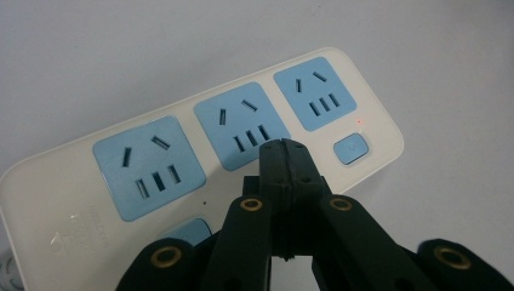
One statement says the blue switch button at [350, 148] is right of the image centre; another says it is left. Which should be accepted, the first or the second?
the first
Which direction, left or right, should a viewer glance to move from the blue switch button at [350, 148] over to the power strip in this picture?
left
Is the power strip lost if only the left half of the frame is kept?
no
